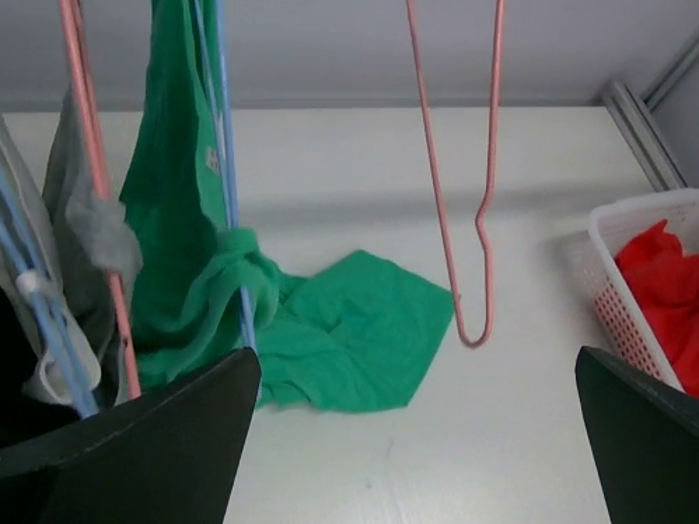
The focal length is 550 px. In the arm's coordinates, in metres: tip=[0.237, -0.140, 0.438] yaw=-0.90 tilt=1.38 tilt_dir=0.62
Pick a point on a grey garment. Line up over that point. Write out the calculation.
Grey garment: pixel (97, 243)
Spot straight below the gripper: (303, 520)
Error right in the picture ≈ -0.119 m
Error up in the picture ≈ 0.074 m
Picture right, in the arm's axes = (cos(yaw), sin(yaw)) = (cos(-0.90), sin(-0.90)) = (0.622, -0.783)
Picture up, in the arm's axes = (-sin(yaw), cos(yaw)) = (0.783, 0.622)
Move = error right × picture right + error up × picture up = -0.119 × (0.622, -0.783) + 0.074 × (0.783, 0.622) = (-0.016, 0.139) m
Target = tip + move = (0.237, -0.140) + (-0.016, 0.139) = (0.221, -0.001) m
Length of the move = √((-0.016)² + 0.139²) = 0.140 m
Lined up before the move (within 0.02 m)? 0.140 ≥ 0.02, so no
